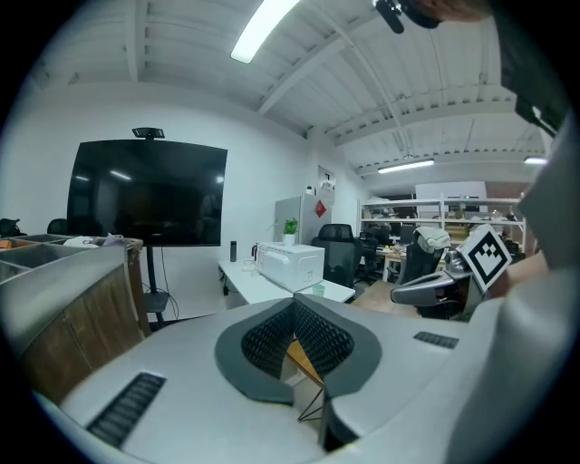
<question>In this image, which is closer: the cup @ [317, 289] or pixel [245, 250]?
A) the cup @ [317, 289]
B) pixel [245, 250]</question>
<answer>A</answer>
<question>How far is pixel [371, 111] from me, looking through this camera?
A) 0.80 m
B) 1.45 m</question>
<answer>B</answer>
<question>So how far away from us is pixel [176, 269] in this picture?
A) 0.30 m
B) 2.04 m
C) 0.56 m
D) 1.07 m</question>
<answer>D</answer>
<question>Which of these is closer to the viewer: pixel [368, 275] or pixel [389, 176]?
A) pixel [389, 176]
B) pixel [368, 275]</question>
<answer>B</answer>
